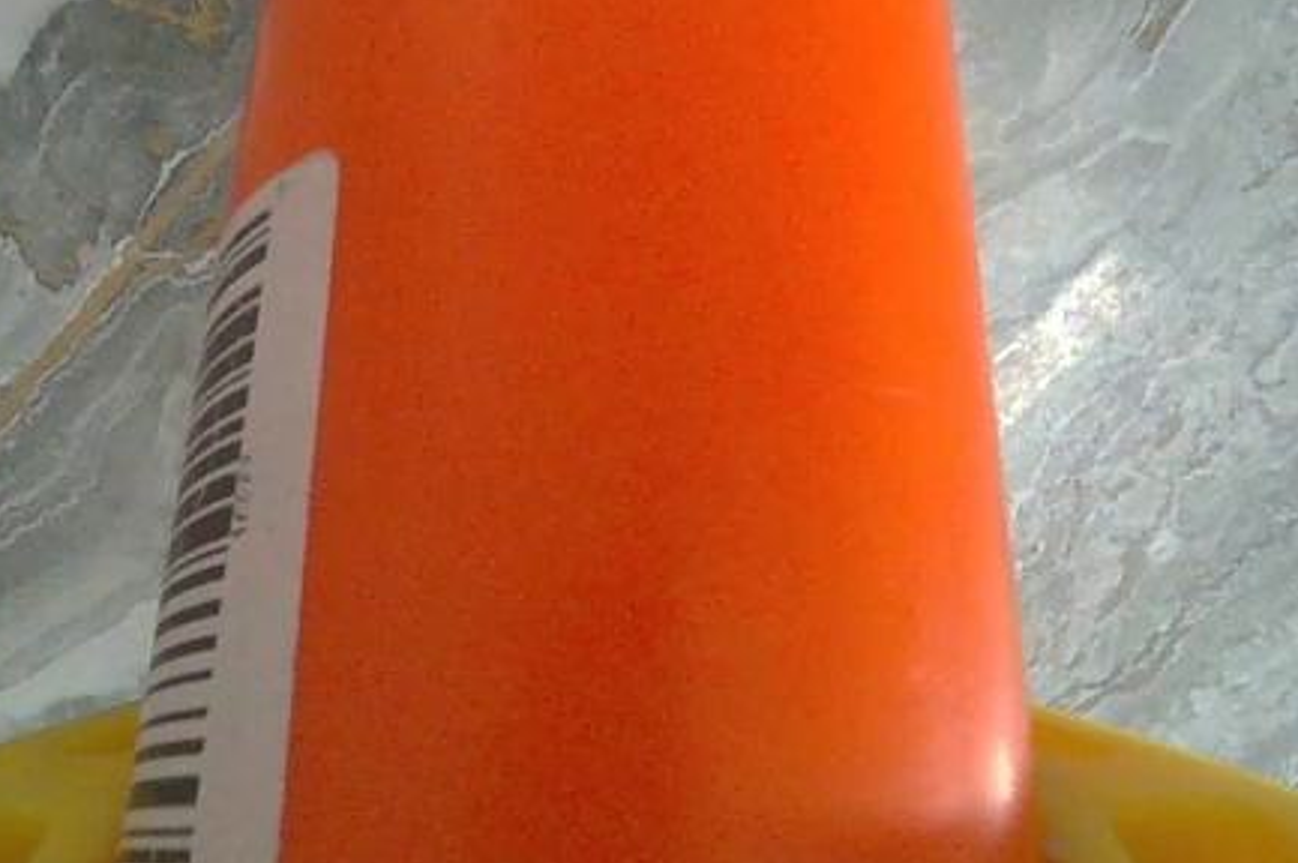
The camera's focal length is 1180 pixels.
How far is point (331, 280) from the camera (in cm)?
6.3
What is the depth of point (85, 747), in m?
0.07
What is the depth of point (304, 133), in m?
0.07
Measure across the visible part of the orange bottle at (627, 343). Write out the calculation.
Actual size ≈ 4.6 cm
Endpoints: (202, 343), (984, 343)
Size in pixels = 984 − 202 = 782 px
